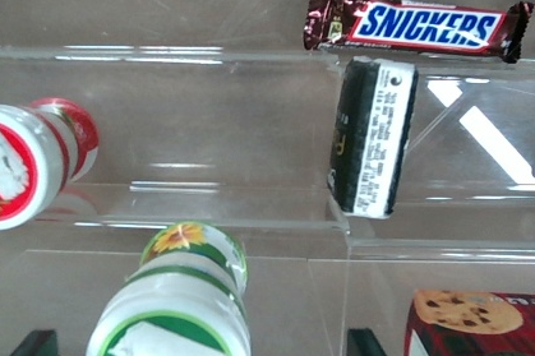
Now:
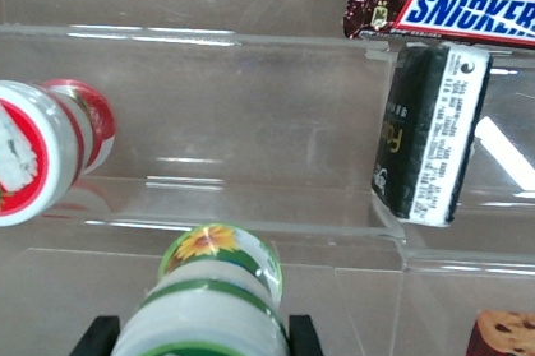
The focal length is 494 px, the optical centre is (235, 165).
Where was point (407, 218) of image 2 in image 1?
[352, 212]
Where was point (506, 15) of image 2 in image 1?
[447, 27]
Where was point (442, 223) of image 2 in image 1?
[382, 216]
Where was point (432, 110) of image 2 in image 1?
[367, 118]
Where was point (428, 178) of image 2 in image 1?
[368, 176]
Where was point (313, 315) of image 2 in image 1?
[274, 299]
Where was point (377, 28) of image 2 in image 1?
[333, 41]
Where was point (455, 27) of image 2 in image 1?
[402, 38]
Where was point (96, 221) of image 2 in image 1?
[84, 223]
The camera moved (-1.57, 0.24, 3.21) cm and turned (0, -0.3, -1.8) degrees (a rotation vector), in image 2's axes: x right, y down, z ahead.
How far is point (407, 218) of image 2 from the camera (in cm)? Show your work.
Same point in image 1: (352, 212)
Lens distortion: small
Without the rotation = (352, 212) rotated by (0, 0.3, 1.8) degrees = (353, 216)
Parallax in x = 353 - 407 = -54 px
Pixels from centre = 353 - 235 = 118 px
Depth = (focal length × move right - pixels from centre × move ahead) / parallax = (494 × (-1.57) - 118 × 3.21) / (-54) = (-775.58 - 378.78) / (-54) = -1154.36 / (-54) = 21.4 cm
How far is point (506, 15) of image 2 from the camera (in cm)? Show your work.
Same point in image 1: (447, 27)
Lens distortion: small
Without the rotation = (447, 27) rotated by (0, 0.3, 1.8) degrees = (454, 33)
Parallax in x = 454 - 506 = -52 px
Pixels from centre = 454 - 235 = 219 px
Depth = (focal length × move right - pixels from centre × move ahead) / parallax = (494 × (-1.57) - 219 × 3.21) / (-52) = (-775.58 - 702.99) / (-52) = -1478.57 / (-52) = 28.4 cm
